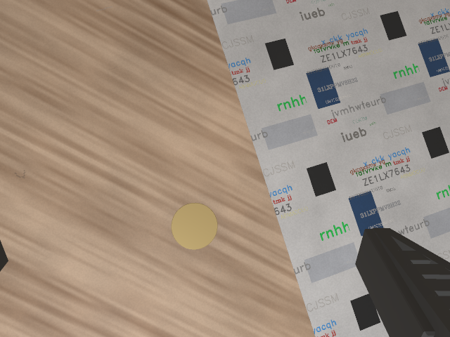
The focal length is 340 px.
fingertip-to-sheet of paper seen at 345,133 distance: 0.14 m
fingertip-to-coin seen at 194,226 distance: 0.09 m
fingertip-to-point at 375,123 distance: 0.16 m
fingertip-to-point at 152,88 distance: 0.12 m
